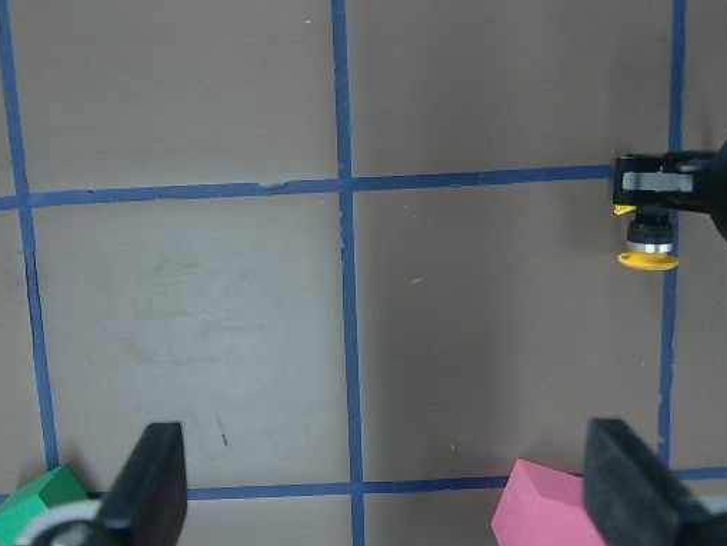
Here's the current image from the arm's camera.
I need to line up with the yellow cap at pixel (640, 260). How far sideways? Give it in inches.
Right 7.6 in.
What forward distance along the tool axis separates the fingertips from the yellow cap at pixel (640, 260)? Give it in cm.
30.8 cm.
